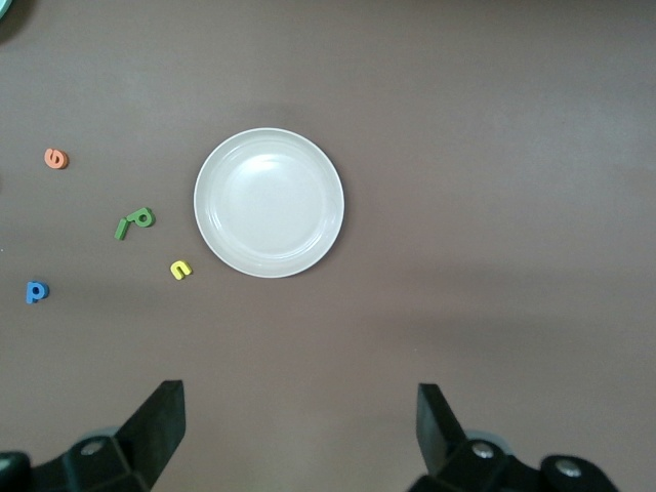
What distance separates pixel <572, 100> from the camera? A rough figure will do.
52 cm
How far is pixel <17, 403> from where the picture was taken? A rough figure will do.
61 cm
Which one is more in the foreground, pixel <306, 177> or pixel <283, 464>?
pixel <306, 177>
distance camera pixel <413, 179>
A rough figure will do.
54 cm
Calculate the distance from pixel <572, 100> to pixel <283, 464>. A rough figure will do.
68 cm
